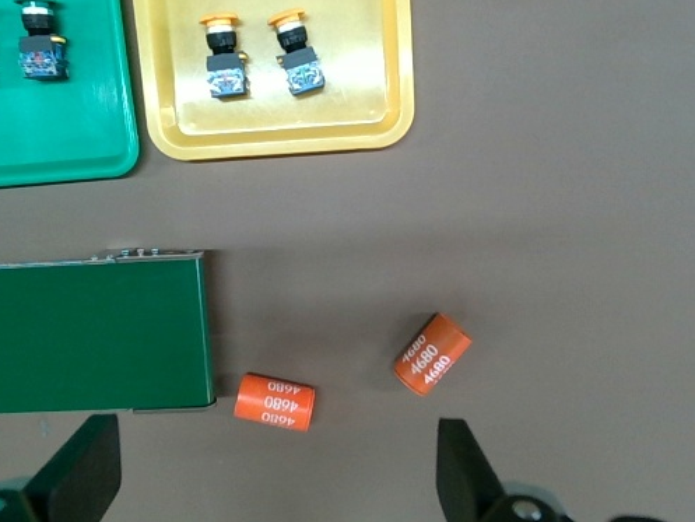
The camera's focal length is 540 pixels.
Now find how far pixel (312, 507) is from pixel (283, 319).
1: 15.4 centimetres
2: 23.0 centimetres
2: 23.0 centimetres
From where this photo was taken, how far away is pixel (312, 507)?
1: 64.1 centimetres
2: 34.5 centimetres
1: 64.1 centimetres
please estimate depth for pixel (592, 119)
1: 121.2 centimetres
2: 55.9 centimetres
3: 25.8 centimetres
4: 11.9 centimetres
2: 55.9 centimetres
What distance is pixel (283, 319) from the camera at?
1: 59.4 centimetres
2: 95.9 centimetres
1: 59.4 centimetres
Checking: how far is pixel (389, 175) from pixel (165, 293)?
1: 12.9 centimetres
2: 25.5 centimetres
3: 50.4 centimetres
4: 99.9 centimetres
2: 25.5 centimetres
What's the depth to pixel (551, 294)?
1: 34.1 centimetres
2: 19.5 centimetres
3: 59.7 centimetres
3: 59.7 centimetres
